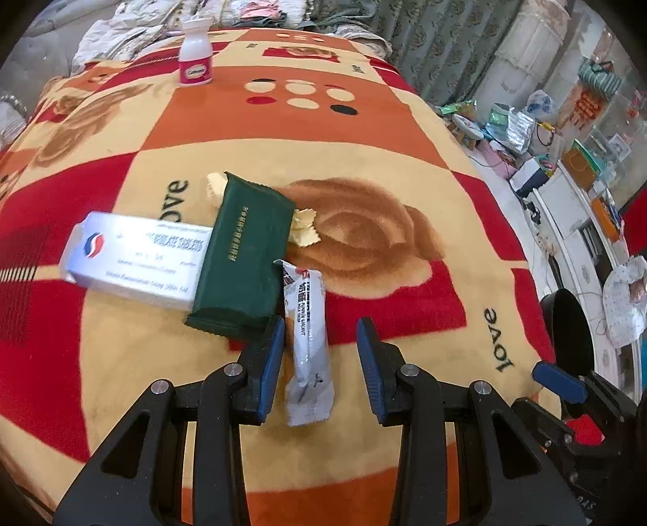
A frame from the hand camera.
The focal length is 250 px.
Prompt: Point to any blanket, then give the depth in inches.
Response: (121, 364), 3.8 inches

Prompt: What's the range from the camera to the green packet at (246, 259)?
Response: 4.7 inches.

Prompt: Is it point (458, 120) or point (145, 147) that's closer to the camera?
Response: Point (145, 147).

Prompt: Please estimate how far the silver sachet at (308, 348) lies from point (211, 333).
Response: 1.9 inches.

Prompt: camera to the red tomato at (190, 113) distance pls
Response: Not visible.

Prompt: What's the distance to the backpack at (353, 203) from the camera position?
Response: Not in frame.

